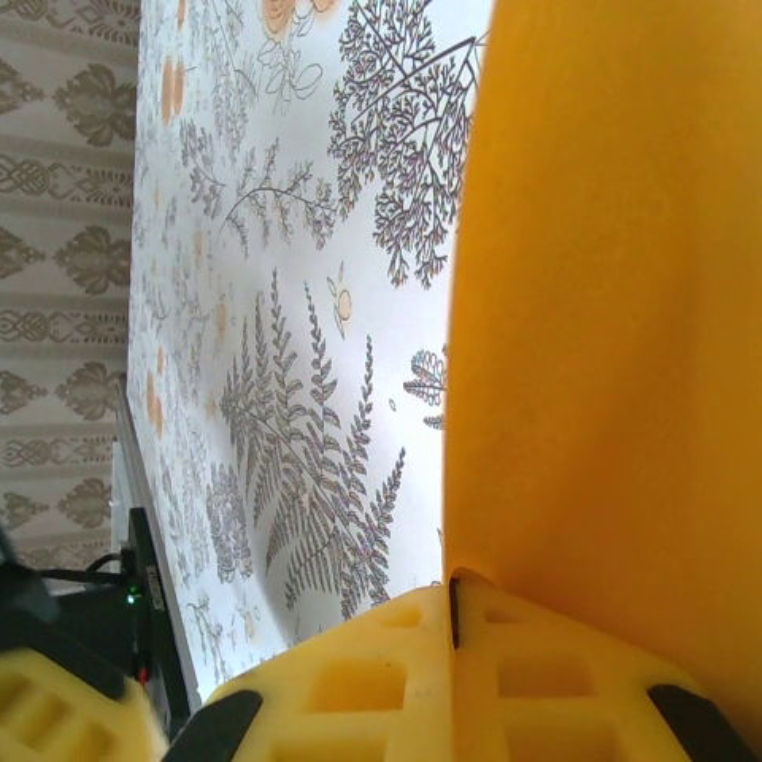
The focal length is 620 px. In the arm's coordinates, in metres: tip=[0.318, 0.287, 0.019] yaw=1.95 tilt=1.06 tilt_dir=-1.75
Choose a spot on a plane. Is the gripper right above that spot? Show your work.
Plane: pixel (696, 318)
Spot straight below the gripper: (511, 603)
Gap right in the picture: about 0.036 m
Gap up in the picture: about 0.042 m
Picture right, in the arm's axes = (cos(yaw), sin(yaw)) = (cos(1.95), sin(1.95)) = (-0.370, 0.929)
Picture up, in the arm's axes = (-sin(yaw), cos(yaw)) = (-0.929, -0.370)
Move = gap right * picture right + gap up * picture up = 0.036 * (-0.370, 0.929) + 0.042 * (-0.929, -0.370) = (-0.052, 0.018) m
Goal = tip + move = (0.318, 0.287) + (-0.052, 0.018) = (0.266, 0.305) m
Length of the move = sqrt((-0.052)^2 + 0.018^2) = 0.055 m
Lined up (within 0.02 m)? 0.055 >= 0.02, so no
